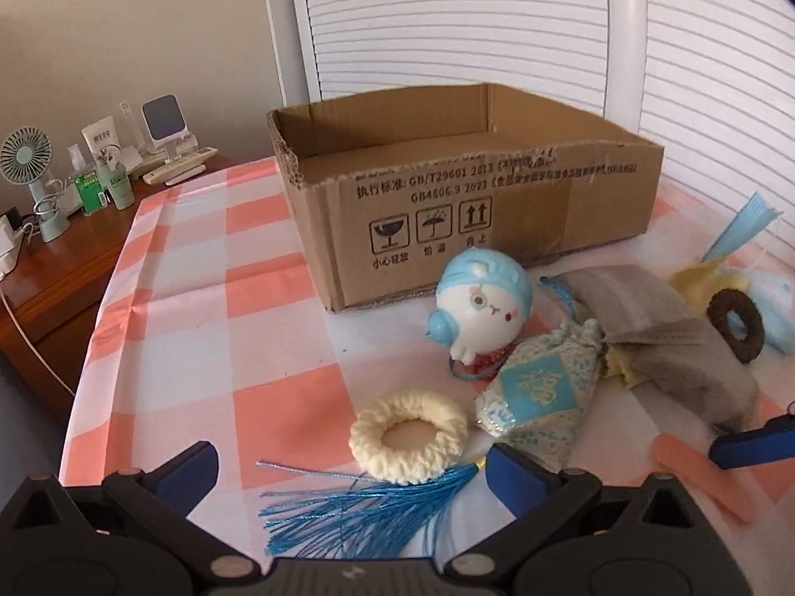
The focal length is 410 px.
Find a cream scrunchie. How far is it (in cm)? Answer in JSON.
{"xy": [419, 464], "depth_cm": 14.7}
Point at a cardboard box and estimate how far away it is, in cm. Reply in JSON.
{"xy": [398, 179], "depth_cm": 17.6}
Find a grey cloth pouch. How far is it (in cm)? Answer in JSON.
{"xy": [633, 305], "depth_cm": 16.1}
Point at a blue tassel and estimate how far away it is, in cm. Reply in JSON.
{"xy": [371, 521], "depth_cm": 14.3}
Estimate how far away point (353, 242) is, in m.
0.20
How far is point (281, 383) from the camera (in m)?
0.20
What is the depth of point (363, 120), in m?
0.38
